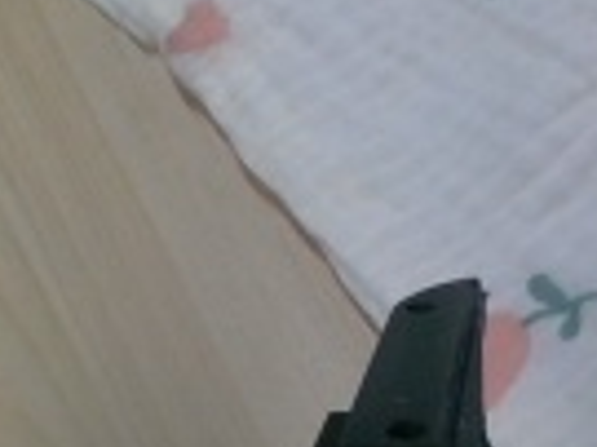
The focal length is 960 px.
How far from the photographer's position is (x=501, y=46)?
0.591 ft

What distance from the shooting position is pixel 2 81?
228 millimetres

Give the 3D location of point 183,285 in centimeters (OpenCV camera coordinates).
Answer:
(-1.9, 1.1, 17.6)

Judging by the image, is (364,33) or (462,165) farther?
(364,33)

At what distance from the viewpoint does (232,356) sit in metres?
0.163

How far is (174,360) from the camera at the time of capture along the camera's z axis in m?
0.167

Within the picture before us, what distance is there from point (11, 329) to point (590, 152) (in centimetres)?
10.6

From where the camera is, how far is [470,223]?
0.160m

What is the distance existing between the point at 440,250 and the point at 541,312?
22 millimetres

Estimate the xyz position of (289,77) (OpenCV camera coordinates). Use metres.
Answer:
(-0.001, -0.028, 0.197)

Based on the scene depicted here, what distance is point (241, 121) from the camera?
19.4 centimetres

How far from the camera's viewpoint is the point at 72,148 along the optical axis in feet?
0.681

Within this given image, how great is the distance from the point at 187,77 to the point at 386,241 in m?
0.064

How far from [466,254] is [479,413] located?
6.6 centimetres

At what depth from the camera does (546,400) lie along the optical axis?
13.6 cm

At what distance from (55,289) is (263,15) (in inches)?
2.75

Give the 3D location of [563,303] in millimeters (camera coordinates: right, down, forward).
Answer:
(41, 12, 144)

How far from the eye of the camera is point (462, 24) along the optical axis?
18.7cm

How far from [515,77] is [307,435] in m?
0.075
